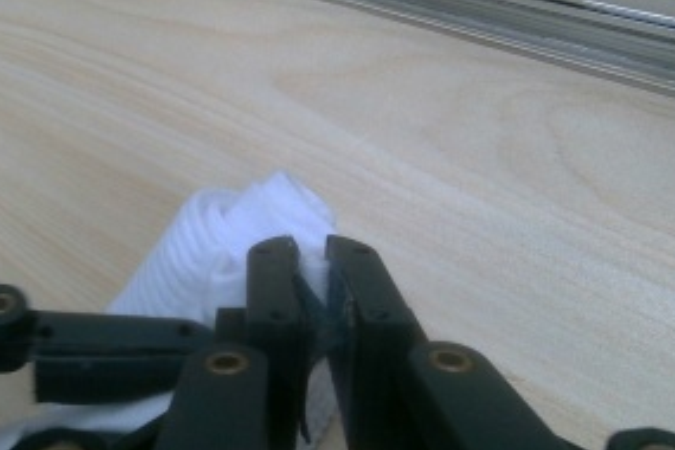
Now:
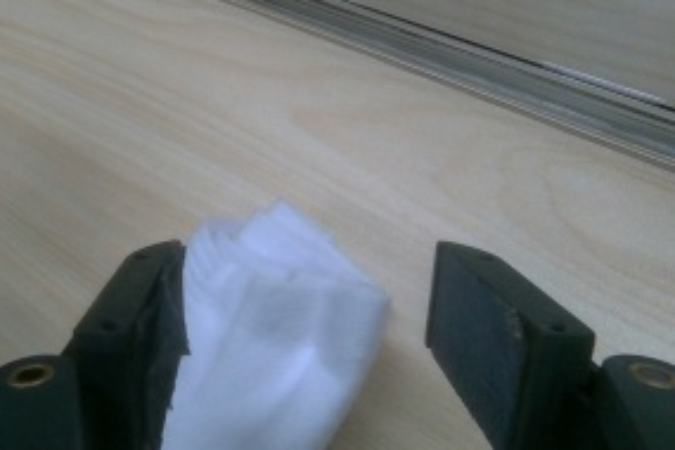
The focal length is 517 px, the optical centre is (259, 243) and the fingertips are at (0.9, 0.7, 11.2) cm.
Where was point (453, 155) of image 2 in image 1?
[446, 107]
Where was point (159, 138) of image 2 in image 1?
[138, 117]
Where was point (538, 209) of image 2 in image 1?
[543, 159]
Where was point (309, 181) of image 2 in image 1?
[292, 148]
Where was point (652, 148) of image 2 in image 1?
out of view
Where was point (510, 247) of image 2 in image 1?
[512, 203]
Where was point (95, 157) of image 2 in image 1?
[77, 142]
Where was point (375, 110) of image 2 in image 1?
[360, 65]
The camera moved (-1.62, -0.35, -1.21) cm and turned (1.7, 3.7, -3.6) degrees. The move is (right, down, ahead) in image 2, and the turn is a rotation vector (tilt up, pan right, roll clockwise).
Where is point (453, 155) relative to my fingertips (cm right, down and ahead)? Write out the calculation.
In image 1: (446, 107)
Lens distortion: small
Corrected for the turn = (446, 107) rotated by (-1.7, -3.7, 3.6) degrees = (415, 137)
Disparity in x = 415 - 453 = -38 px
Pixels from centre = 415 - 259 = 156 px
Depth = (focal length · move right - pixels from centre · move ahead) / disparity = (517 · (-1.62) - 156 · (-1.21)) / (-38) = (-837.54 - (-188.76)) / (-38) = -648.78 / (-38) = 17.1 cm
Right of the camera = (x - centre x) · depth / focal length = (453 - 259) · 17.1 / 517 = 6.4 cm
Down from the camera = (y - centre y) · depth / focal length = (155 - 243) · 17.1 / 517 = -2.9 cm
Offset = (right, down, depth) - fingertips = (6.4, -2.9, 17.1) - (0.9, 0.7, 11.2) = (5.5, -3.6, 5.9) cm
Between the fingers? no
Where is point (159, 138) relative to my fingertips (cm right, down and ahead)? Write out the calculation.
In image 1: (138, 117)
Lens distortion: small
Corrected for the turn = (138, 117) rotated by (-1.7, -3.7, 3.6) degrees = (111, 123)
Disparity in x = 111 - 159 = -48 px
Pixels from centre = 111 - 259 = -148 px
Depth = (focal length · move right - pixels from centre · move ahead) / disparity = (517 · (-1.62) - (-148) · (-1.21)) / (-48) = (-837.54 - 179.08) / (-48) = -1016.62 / (-48) = 21.2 cm
Right of the camera = (x - centre x) · depth / focal length = (159 - 259) · 21.2 / 517 = -4.1 cm
Down from the camera = (y - centre y) · depth / focal length = (138 - 243) · 21.2 / 517 = -4.3 cm
Offset = (right, down, depth) - fingertips = (-4.1, -4.3, 21.2) - (0.9, 0.7, 11.2) = (-5.0, -5.0, 10.0) cm
Between the fingers? no
